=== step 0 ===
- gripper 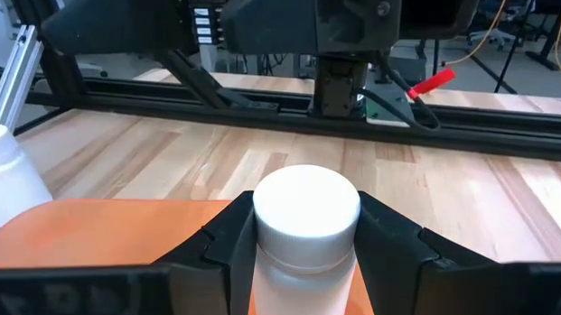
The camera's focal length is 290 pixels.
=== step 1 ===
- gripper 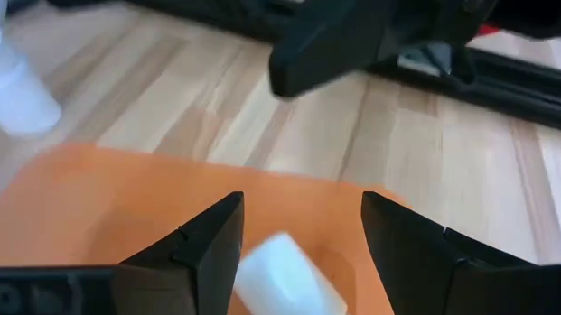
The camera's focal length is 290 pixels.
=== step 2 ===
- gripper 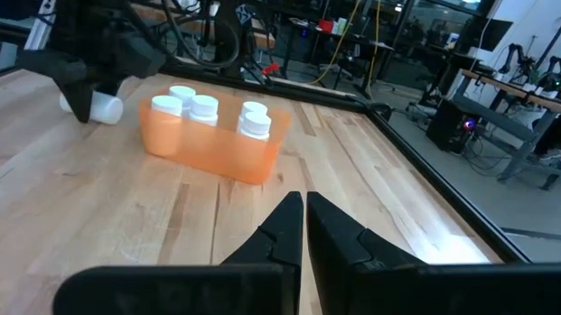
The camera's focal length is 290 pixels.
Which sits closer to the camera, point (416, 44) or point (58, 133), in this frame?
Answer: That's point (58, 133).
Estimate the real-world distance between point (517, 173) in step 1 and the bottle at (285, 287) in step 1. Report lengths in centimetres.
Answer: Around 22.5 cm, point to point.
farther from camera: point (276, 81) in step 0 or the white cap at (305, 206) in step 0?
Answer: Point (276, 81) in step 0, it's more distant.
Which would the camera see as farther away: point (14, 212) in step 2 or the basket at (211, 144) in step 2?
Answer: That would be the basket at (211, 144) in step 2.
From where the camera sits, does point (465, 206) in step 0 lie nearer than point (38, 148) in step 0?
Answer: Yes
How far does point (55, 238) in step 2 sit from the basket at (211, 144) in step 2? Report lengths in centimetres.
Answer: They're about 17.7 cm apart.
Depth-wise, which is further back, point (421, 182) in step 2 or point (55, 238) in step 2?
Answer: Point (421, 182) in step 2 is more distant.
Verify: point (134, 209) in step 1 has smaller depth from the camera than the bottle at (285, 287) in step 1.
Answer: No
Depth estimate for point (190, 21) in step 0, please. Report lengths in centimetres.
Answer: Roughly 16.6 cm.
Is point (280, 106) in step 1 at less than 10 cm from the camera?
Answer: No
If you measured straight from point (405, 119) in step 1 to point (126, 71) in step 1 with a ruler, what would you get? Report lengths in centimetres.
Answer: Roughly 26.3 cm.
